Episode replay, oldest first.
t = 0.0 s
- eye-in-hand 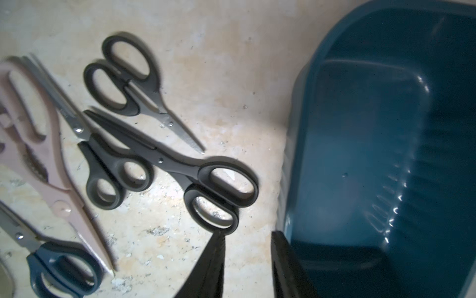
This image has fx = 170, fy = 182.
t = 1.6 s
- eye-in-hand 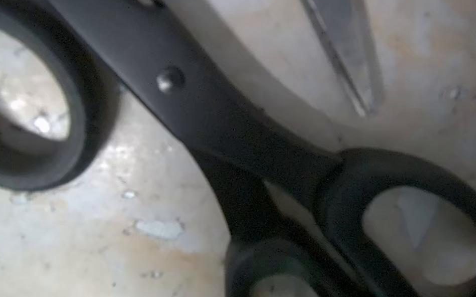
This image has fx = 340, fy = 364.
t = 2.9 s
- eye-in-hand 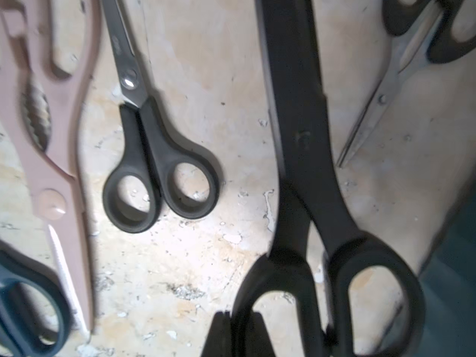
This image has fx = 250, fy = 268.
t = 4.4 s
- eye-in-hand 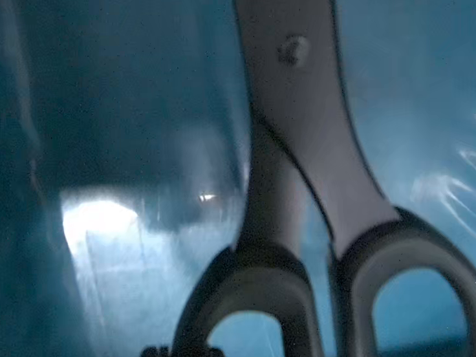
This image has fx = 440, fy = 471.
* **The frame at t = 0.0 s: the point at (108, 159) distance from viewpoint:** 157 mm
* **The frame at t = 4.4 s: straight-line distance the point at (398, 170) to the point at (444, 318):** 56 mm
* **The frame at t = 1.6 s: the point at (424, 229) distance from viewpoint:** 85 mm
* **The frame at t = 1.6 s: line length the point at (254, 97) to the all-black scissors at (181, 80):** 16 mm
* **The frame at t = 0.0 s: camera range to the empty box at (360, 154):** 173 mm
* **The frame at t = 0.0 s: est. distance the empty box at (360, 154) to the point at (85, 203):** 290 mm
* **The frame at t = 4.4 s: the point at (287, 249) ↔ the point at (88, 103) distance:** 55 mm
